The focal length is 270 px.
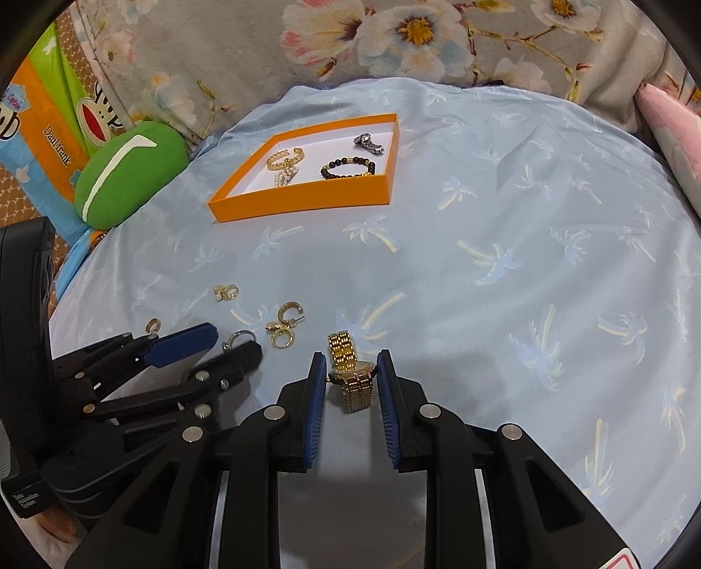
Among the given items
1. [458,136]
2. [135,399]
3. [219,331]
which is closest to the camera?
[135,399]

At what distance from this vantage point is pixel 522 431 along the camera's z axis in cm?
6.1

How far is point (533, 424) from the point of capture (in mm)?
101

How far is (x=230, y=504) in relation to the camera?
0.135 feet

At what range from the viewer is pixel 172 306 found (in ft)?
0.713

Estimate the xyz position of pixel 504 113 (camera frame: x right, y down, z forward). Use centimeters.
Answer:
(23.2, -27.6, 29.7)

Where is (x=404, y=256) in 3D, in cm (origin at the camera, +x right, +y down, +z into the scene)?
(3.8, -2.8, 19.3)

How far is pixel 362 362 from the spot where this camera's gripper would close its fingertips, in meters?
0.005

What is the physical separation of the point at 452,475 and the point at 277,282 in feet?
0.595

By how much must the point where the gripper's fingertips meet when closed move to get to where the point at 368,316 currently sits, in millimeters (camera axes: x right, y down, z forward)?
(9, -23, 37)

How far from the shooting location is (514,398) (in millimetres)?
113

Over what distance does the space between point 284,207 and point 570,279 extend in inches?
10.36

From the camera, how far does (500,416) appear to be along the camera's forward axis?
0.360 ft

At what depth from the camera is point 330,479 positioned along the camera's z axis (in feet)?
0.360

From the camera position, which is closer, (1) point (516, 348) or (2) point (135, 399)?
(2) point (135, 399)

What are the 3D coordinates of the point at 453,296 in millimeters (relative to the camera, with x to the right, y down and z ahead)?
(63, 2, 162)

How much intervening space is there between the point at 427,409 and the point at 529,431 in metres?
0.075

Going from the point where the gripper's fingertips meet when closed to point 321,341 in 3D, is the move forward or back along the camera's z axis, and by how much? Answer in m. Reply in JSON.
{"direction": "forward", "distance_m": 0.033}

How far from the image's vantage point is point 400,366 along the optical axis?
0.466 feet

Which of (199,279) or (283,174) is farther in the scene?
(283,174)

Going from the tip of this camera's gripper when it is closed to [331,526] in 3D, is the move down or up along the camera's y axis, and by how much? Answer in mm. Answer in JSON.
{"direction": "down", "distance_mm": 74}

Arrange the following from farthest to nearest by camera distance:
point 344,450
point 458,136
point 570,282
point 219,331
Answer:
point 458,136, point 219,331, point 570,282, point 344,450

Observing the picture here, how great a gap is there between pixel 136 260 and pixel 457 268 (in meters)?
0.412

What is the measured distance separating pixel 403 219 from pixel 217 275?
0.571 ft

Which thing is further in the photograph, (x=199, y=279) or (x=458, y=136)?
(x=458, y=136)

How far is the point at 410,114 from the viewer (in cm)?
35.2

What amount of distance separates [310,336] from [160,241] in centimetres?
30.9
